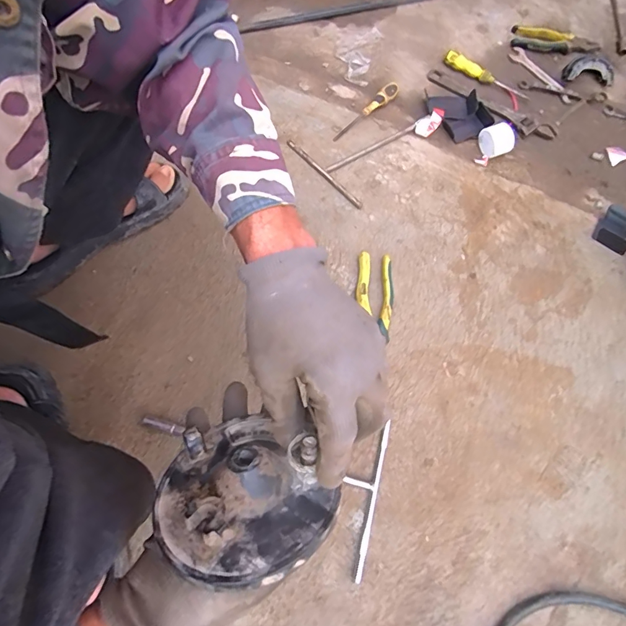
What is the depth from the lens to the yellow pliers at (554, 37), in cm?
91.1
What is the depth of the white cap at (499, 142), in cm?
80.3
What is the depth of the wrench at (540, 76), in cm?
88.7
